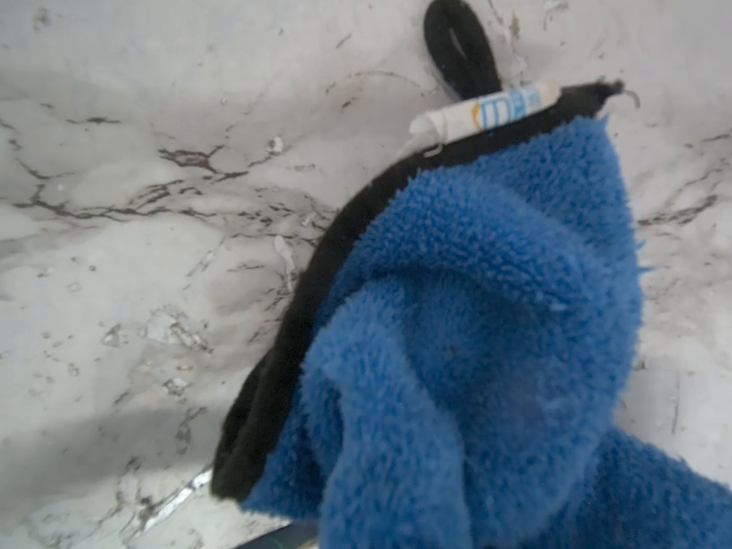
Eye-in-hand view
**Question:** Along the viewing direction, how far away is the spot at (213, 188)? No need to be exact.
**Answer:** Measured from the camera, the spot at (213, 188) is 11 centimetres away.

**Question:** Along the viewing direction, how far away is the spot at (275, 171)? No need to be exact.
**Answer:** Measured from the camera, the spot at (275, 171) is 11 centimetres away.

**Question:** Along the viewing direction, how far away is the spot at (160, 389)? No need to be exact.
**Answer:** Measured from the camera, the spot at (160, 389) is 11 centimetres away.

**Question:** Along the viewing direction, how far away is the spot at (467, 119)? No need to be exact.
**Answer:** Measured from the camera, the spot at (467, 119) is 8 centimetres away.

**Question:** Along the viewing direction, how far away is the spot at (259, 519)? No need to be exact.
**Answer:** Measured from the camera, the spot at (259, 519) is 11 centimetres away.

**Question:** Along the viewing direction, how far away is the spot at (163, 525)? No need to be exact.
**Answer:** Measured from the camera, the spot at (163, 525) is 11 centimetres away.

